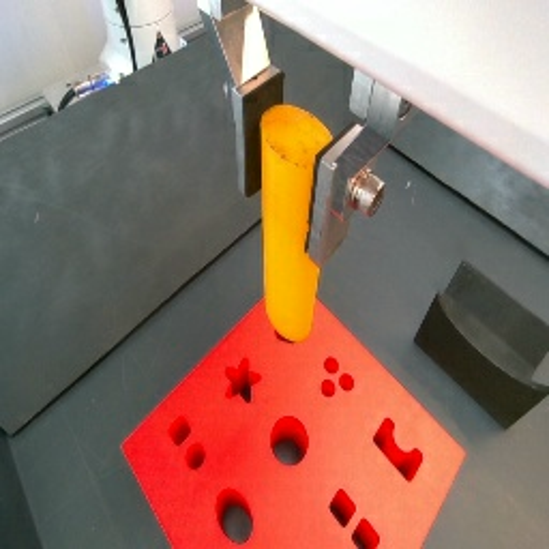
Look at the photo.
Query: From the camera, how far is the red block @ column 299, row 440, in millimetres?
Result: about 348mm
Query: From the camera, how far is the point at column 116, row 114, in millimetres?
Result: about 406mm
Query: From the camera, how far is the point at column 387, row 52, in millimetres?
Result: about 69mm
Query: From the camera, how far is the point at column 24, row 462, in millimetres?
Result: about 353mm
